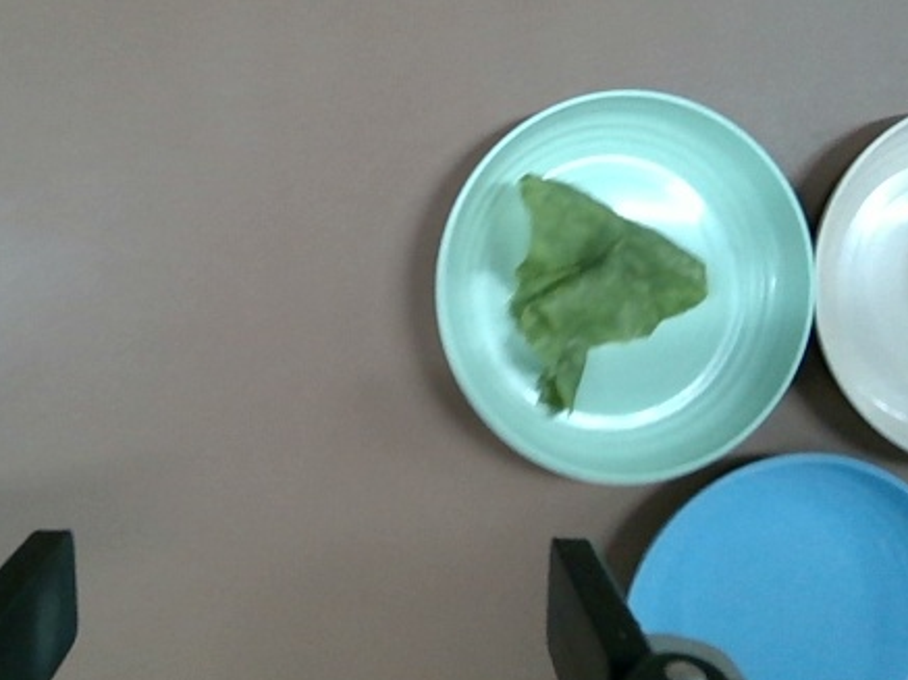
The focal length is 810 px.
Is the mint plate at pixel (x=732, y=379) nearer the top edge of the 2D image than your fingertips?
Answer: yes
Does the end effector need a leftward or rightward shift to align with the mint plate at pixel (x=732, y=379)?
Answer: right
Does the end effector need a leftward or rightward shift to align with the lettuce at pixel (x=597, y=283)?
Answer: right
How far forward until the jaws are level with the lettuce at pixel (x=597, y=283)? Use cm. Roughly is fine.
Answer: 24 cm
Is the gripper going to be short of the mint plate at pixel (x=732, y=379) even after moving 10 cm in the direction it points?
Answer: yes
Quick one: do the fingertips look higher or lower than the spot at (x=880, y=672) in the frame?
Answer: higher
